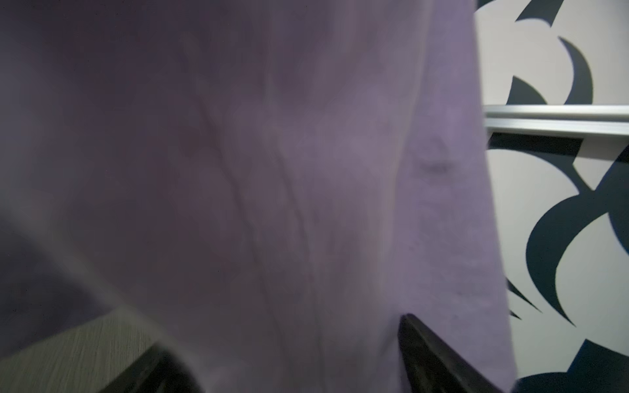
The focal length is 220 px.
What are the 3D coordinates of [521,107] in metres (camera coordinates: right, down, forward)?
(0.294, -0.112, 0.294)

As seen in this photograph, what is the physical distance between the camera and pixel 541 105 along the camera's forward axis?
28.0cm

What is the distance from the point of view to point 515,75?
1.030 feet

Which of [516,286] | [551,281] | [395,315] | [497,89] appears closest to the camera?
[395,315]

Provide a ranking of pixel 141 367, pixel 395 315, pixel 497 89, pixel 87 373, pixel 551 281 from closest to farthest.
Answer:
pixel 141 367 < pixel 395 315 < pixel 87 373 < pixel 551 281 < pixel 497 89

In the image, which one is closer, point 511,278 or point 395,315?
point 395,315

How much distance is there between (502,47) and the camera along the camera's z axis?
0.328 m

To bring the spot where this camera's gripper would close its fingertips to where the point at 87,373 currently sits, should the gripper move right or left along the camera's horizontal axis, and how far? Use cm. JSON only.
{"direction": "left", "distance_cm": 24.7}

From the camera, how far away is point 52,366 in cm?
25.0

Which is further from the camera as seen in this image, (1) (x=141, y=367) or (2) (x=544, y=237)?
(2) (x=544, y=237)

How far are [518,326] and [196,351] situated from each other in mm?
399

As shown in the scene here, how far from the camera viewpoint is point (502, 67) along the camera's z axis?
32.7cm

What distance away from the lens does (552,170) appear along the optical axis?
0.283m

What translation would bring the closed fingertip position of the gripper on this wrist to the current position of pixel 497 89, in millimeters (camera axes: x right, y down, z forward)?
(294, -201, 234)

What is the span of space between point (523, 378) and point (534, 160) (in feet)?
0.882

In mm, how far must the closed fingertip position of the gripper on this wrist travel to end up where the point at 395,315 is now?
58

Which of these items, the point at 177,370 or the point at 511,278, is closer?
the point at 177,370

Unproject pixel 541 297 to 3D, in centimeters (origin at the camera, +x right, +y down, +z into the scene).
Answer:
(30.9, 12.0, 28.2)

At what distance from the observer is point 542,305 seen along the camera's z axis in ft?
0.923

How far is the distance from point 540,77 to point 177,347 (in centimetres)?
46.9

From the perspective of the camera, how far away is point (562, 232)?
0.274 metres

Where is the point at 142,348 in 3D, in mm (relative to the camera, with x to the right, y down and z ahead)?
(-213, 191, 295)

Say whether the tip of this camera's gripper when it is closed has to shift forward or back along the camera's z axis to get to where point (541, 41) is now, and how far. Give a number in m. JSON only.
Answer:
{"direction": "forward", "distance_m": 0.203}

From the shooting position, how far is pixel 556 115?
0.268 metres

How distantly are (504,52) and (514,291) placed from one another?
32.4cm

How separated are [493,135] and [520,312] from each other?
23.5 centimetres
